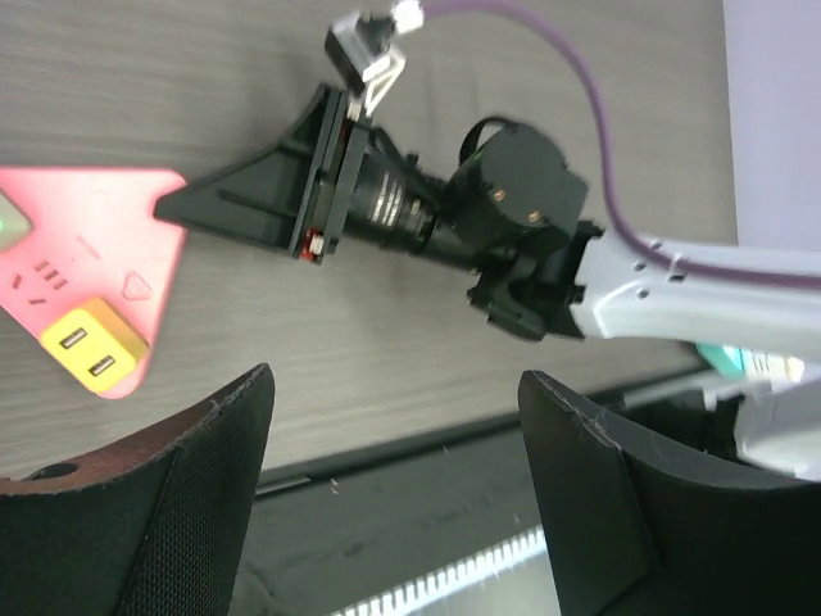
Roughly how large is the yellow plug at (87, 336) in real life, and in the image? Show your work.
Actual size ≈ 4.2 cm
Opposite edges: (66, 315), (126, 376)
Apparent size = sqrt((126 - 66)^2 + (376 - 315)^2) = 86 px
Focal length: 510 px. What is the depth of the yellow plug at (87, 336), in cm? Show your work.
Depth = focal length * actual size / apparent size = 510 * 4.2 / 86 = 24.9 cm
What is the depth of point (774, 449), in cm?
43.1
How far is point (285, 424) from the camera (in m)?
0.373
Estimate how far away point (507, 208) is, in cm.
25.6
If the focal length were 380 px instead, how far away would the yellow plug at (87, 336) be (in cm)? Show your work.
Depth = focal length * actual size / apparent size = 380 * 4.2 / 86 = 18.6 cm
